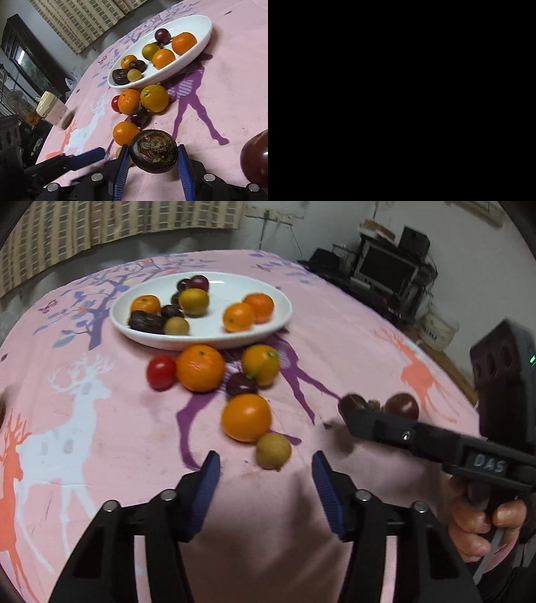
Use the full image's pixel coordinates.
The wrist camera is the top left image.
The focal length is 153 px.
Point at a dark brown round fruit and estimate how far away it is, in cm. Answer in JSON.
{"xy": [153, 150], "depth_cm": 10.8}
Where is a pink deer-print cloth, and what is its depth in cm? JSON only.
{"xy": [264, 65], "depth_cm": 14.4}
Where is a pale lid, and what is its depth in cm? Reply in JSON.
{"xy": [50, 107], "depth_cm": 37.7}
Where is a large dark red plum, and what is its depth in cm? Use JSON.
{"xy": [266, 158], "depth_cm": 6.8}
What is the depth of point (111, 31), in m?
1.184
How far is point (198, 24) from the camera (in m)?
0.292
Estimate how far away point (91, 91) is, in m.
0.464
